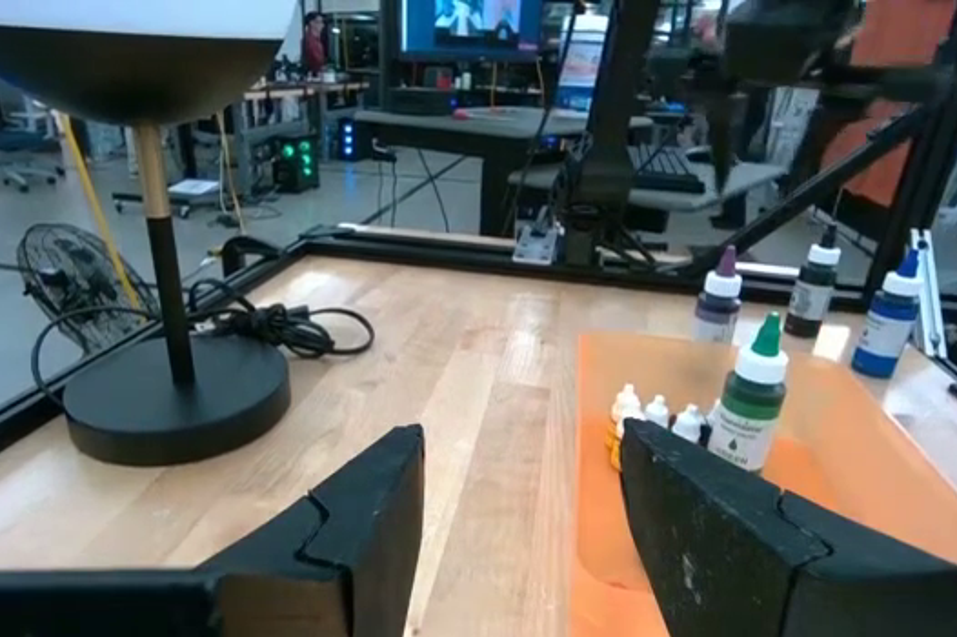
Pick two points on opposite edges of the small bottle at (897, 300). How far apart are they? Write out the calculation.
Real span ≈ 12.8 cm
Opposite edges: (870, 376), (916, 250)
Span in the image = √((916 − 870)² + (376 − 250)²) = 134 px
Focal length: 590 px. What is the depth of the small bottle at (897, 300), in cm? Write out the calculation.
Depth = focal length × real span / span in the image = 590 × 12.8 / 134 = 56.4 cm
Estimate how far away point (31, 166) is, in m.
4.708
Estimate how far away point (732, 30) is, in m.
0.334
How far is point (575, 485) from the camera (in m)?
0.377
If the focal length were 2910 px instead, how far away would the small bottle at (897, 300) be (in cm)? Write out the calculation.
Depth = focal length × real span / span in the image = 2910 × 12.8 / 134 = 278.0 cm
